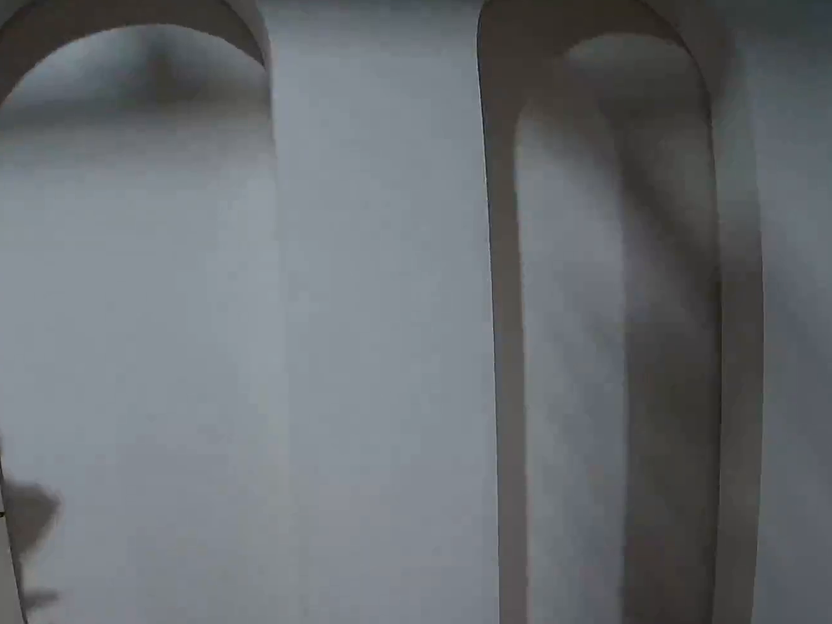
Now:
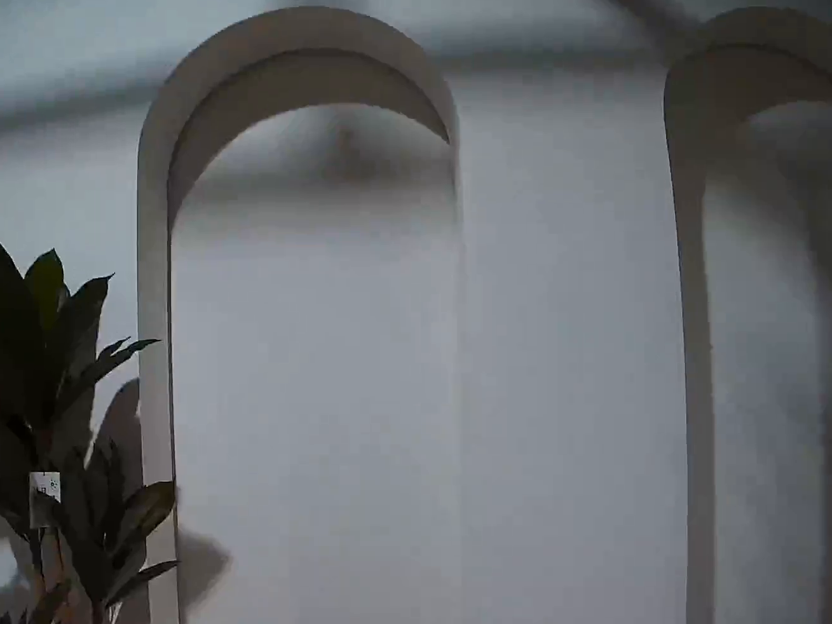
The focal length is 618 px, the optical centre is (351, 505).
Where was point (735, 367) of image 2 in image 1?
[543, 297]
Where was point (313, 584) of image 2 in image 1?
[149, 524]
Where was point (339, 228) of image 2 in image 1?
[152, 156]
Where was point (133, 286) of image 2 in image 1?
out of view
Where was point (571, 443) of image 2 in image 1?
[388, 375]
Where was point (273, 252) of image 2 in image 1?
[83, 182]
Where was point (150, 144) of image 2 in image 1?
out of view
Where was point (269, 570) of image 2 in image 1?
[102, 513]
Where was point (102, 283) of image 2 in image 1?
out of view
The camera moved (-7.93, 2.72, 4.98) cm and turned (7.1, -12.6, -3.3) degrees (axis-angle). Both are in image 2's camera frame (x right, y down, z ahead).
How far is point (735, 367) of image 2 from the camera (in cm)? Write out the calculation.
In image 1: (543, 297)
Lens distortion: too large to triangulate
Depth ≈ 152.5 cm
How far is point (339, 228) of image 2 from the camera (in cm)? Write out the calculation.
In image 1: (152, 156)
Lens distortion: too large to triangulate
Depth ≈ 161.2 cm
